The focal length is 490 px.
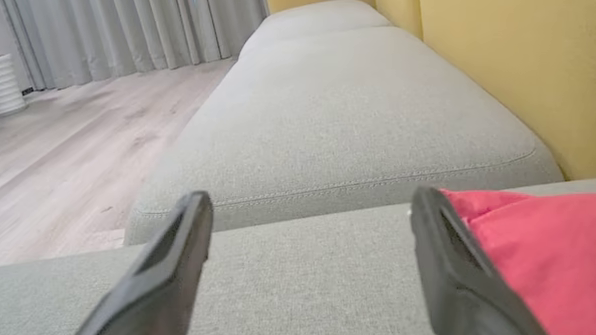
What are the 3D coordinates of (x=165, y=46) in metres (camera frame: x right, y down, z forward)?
(-0.986, -0.902, 3.676)

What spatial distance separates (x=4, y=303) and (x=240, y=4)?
344.4 cm

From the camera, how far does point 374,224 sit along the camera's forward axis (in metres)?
0.412

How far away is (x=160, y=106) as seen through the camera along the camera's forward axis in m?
2.614

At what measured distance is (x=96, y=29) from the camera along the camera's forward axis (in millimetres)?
3682

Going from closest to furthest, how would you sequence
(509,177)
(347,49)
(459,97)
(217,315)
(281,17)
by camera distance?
1. (217,315)
2. (509,177)
3. (459,97)
4. (347,49)
5. (281,17)

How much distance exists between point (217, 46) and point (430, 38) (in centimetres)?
252.8

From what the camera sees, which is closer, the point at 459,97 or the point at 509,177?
the point at 509,177

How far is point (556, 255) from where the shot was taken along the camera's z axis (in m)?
0.215

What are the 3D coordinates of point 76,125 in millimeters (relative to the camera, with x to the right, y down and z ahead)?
(-1150, -219, 2568)

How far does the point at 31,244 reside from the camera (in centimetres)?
135.8

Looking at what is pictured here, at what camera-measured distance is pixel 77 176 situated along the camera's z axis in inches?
70.92

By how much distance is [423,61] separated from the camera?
0.977 meters

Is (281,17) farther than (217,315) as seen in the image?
Yes

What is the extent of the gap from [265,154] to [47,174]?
1.541 m

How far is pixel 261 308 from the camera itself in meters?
0.314

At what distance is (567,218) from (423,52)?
0.909 m

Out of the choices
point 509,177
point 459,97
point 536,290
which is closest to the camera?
point 536,290

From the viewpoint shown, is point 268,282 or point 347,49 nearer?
point 268,282

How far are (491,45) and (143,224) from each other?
2.097 ft

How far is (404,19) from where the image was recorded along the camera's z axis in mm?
1668

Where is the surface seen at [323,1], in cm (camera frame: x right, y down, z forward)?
(13.9, -90.8, 268.6)

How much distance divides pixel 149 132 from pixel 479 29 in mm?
1606
